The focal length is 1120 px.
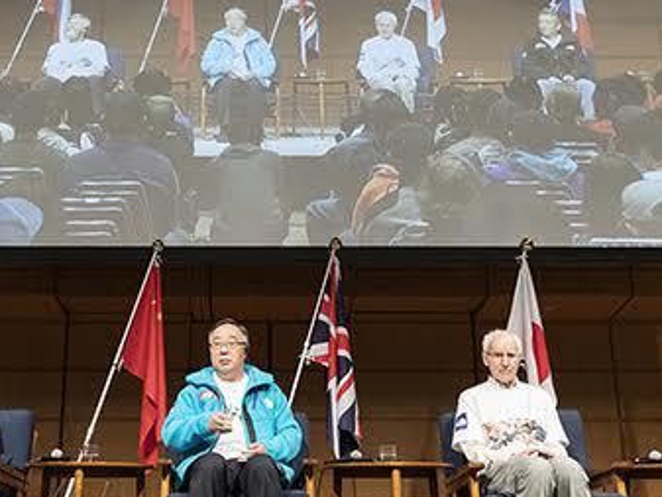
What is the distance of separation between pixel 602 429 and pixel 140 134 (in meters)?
3.27

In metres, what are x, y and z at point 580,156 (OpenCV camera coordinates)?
(1.36, -0.51, 6.24)

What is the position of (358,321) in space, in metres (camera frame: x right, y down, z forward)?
(0.16, 0.44, 6.96)

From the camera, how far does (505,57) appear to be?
6.41 m

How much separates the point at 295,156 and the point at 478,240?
42.8 inches

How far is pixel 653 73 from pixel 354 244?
6.56 feet

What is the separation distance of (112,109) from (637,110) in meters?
2.93

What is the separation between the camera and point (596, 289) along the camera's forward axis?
649 centimetres

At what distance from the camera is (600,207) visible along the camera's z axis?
613cm

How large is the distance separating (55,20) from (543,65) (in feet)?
9.23

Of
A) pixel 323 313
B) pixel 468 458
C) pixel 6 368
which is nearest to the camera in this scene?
pixel 468 458

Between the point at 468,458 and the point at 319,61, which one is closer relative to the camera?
the point at 468,458

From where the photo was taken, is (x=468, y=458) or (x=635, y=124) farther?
(x=635, y=124)

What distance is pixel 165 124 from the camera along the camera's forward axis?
6156 mm

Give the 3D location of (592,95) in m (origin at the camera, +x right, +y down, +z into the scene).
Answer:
(1.46, -0.87, 6.35)

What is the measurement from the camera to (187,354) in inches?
269

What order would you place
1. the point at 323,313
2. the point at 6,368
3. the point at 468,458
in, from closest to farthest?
the point at 468,458, the point at 323,313, the point at 6,368

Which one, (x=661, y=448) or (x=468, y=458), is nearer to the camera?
(x=468, y=458)

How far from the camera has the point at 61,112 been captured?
6134 millimetres

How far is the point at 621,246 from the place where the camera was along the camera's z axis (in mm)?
6034

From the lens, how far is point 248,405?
4383 millimetres

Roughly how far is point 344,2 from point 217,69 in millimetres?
862

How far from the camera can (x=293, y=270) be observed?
636 centimetres
